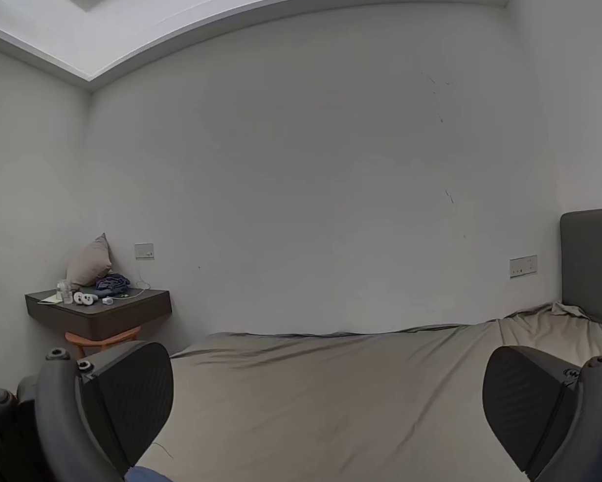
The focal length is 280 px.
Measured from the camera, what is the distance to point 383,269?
4.312 ft

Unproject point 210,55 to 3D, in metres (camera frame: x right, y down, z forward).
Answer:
(-0.630, -1.184, 1.493)

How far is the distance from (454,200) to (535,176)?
0.506 metres

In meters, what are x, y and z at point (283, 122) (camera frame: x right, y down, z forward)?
(-0.104, -0.631, 1.396)

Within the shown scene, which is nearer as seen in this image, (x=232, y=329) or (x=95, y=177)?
(x=232, y=329)

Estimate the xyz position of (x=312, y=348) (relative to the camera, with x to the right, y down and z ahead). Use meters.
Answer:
(0.044, 0.503, 1.243)

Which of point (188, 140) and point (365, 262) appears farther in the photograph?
point (188, 140)

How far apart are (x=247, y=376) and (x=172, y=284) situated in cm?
87.4

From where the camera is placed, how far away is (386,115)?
1.263 metres

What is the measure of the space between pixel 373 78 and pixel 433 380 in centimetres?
142.5

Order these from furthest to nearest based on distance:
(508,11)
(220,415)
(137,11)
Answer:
(137,11)
(508,11)
(220,415)

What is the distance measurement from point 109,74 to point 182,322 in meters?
1.946

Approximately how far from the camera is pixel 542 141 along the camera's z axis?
1.046 m

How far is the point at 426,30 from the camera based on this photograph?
1.162 metres

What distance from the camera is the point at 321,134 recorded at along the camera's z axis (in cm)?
135.1

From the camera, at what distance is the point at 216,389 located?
91.6cm

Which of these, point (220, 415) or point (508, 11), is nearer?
point (220, 415)

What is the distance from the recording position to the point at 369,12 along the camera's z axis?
1.234 metres

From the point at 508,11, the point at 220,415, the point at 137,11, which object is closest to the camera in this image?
the point at 220,415

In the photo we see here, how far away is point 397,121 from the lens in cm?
125.1

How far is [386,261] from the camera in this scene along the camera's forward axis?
1.308 m

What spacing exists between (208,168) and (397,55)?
4.086ft

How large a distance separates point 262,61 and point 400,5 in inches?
36.18
